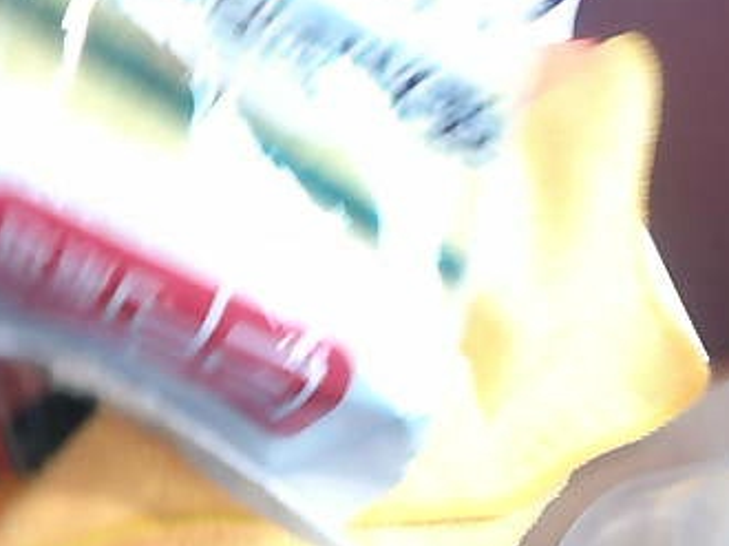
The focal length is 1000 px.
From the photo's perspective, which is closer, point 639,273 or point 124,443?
point 124,443

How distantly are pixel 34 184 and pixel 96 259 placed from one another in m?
0.015

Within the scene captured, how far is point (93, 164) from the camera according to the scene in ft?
0.508

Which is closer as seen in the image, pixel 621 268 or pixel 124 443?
pixel 124 443

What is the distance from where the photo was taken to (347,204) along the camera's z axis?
7.01 inches

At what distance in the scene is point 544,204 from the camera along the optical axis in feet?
0.911

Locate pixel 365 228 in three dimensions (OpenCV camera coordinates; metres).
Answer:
(0.000, -0.008, 0.179)

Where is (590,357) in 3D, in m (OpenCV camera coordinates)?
(0.061, 0.023, 0.284)

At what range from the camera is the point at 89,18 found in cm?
15.9

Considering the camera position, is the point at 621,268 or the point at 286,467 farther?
the point at 621,268

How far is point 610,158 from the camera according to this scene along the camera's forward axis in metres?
0.285

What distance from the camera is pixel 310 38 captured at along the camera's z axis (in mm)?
180

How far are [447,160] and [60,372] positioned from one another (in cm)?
8.1

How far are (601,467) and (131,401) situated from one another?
0.528 feet

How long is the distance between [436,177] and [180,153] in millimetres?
50

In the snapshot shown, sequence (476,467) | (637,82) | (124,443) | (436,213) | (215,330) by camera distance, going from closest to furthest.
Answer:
(215,330)
(436,213)
(124,443)
(476,467)
(637,82)

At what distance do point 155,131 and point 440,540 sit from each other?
129 mm

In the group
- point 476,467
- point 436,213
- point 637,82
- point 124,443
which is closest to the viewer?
point 436,213

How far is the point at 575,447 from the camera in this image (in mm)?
276

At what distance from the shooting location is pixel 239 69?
171 millimetres

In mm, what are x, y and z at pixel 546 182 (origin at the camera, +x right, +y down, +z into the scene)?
(49, -24, 280)

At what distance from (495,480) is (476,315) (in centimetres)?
4.2

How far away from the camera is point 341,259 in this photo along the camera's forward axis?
17.5cm
